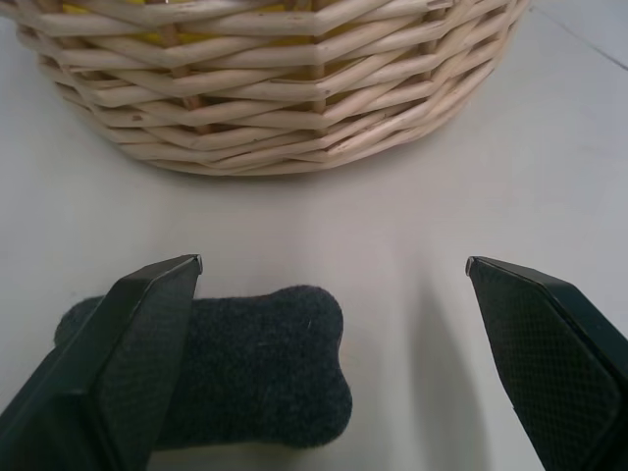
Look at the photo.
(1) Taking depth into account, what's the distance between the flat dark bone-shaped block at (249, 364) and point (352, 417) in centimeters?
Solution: ~3.3 cm.
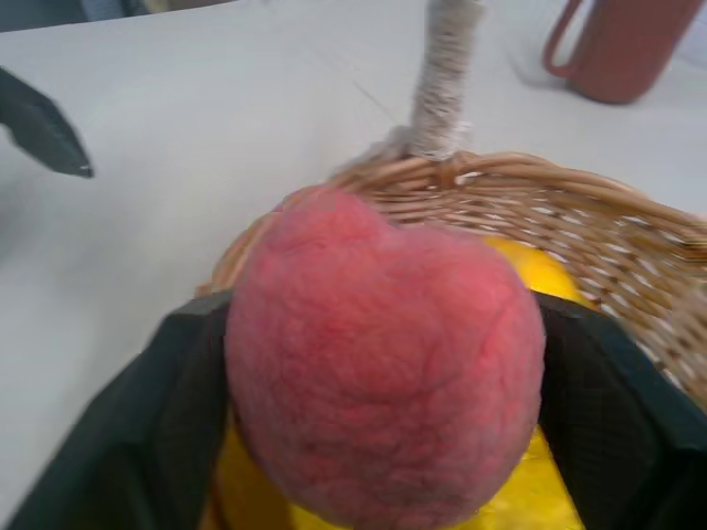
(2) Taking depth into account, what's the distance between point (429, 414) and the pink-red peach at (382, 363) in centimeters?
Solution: ~1.0 cm.
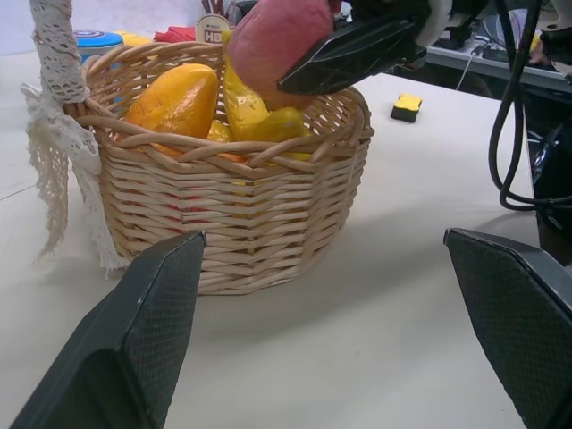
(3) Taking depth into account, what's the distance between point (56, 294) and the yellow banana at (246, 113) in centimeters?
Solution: ~16.6 cm.
